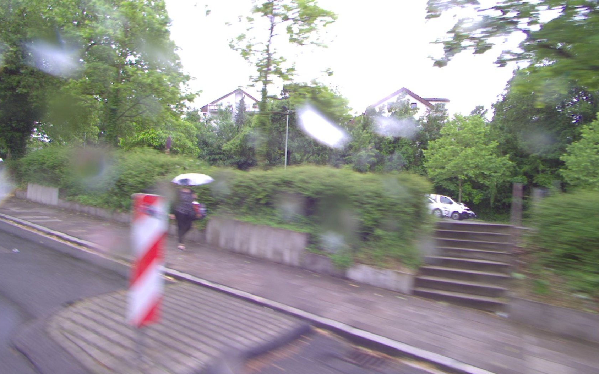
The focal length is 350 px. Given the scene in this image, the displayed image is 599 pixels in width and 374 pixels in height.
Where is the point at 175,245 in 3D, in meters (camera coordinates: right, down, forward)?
(-3.00, 1.38, 8.48)

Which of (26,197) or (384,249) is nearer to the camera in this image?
(384,249)

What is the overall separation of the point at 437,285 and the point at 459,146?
35.6 m

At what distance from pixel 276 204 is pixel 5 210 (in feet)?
32.1

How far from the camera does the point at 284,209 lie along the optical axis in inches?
323

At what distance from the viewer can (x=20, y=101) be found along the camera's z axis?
2065cm

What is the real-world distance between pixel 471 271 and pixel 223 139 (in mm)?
59572

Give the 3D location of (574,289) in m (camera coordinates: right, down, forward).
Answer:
(4.27, 1.53, 5.33)

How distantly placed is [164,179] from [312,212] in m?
5.51

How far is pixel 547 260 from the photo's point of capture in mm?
5889

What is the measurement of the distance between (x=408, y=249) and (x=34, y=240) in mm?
8211

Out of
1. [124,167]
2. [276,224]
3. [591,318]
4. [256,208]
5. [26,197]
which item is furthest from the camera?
[26,197]

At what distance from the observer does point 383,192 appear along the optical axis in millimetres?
7378

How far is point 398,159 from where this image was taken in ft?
165

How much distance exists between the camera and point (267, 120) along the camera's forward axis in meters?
10.5

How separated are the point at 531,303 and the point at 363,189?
3535 mm

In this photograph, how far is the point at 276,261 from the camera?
7.66 metres

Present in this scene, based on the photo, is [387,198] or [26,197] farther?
[26,197]

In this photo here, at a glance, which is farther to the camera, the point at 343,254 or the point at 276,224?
the point at 276,224

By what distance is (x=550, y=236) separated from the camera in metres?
6.23

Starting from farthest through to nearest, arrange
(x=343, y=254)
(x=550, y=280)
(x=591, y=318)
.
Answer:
(x=343, y=254) → (x=550, y=280) → (x=591, y=318)

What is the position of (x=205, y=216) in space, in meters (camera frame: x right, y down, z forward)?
(-2.23, 0.67, 8.31)

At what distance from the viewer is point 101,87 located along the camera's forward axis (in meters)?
16.1
